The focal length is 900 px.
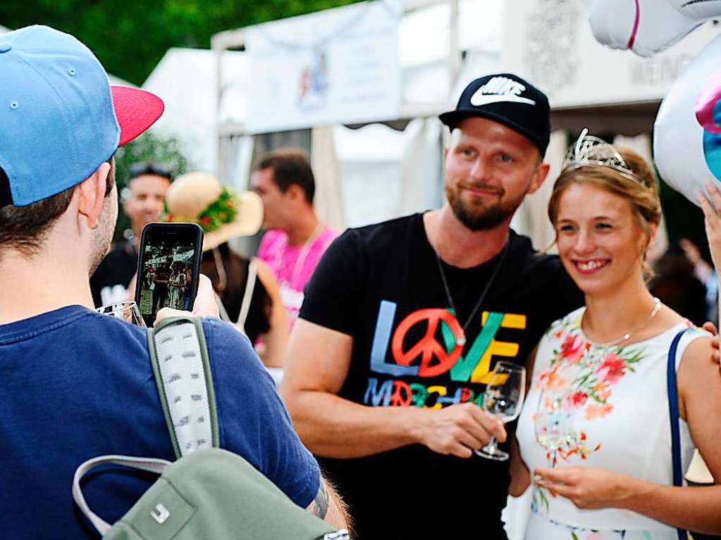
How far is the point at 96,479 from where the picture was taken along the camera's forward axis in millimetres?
1089

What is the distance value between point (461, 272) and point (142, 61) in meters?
18.7

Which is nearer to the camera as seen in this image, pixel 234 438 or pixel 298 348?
pixel 234 438

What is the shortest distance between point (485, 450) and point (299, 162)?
3.59 meters

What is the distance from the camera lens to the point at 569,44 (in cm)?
504

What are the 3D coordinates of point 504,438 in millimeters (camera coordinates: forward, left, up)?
(2279, -367, -430)

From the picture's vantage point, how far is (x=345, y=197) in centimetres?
772

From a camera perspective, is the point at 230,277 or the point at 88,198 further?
the point at 230,277

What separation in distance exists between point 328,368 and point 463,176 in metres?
0.68

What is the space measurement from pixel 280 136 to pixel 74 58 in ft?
22.7

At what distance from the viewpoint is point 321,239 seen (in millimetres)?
5445

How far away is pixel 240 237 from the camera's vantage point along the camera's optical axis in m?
8.23

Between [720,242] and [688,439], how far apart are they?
0.55 m

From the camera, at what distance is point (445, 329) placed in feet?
8.34

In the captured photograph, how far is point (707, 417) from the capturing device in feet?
7.09

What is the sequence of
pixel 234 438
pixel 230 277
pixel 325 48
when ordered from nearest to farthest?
pixel 234 438 → pixel 230 277 → pixel 325 48

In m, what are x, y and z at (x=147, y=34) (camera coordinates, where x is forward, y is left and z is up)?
(19.62, 4.66, 5.17)

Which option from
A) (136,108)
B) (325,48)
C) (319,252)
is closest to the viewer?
(136,108)

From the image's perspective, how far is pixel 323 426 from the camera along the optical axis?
99.0 inches

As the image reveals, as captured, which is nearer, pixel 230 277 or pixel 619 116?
pixel 230 277

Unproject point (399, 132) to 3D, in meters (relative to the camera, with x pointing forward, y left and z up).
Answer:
(7.32, -0.32, 1.13)

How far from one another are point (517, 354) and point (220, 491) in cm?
164

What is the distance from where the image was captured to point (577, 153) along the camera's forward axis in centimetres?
257
